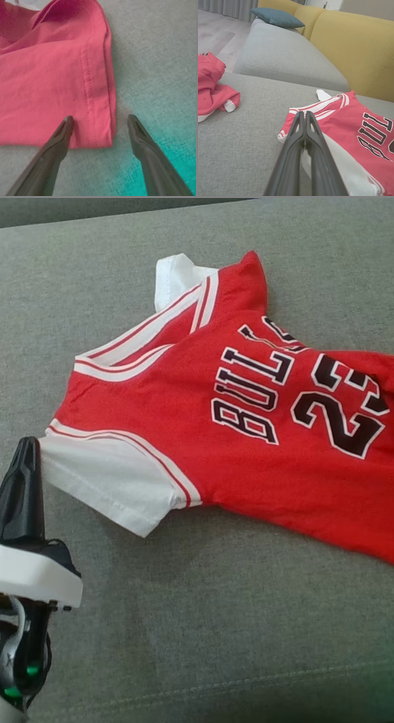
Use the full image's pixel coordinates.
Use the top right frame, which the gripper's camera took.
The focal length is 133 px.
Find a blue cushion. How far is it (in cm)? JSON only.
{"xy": [277, 18], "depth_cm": 137.8}
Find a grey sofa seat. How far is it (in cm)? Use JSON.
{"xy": [198, 152], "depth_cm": 15.9}
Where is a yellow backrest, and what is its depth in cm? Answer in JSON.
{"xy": [375, 54], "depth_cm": 62.7}
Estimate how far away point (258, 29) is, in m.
0.981
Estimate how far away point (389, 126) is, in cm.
25.4
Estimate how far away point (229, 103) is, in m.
0.222
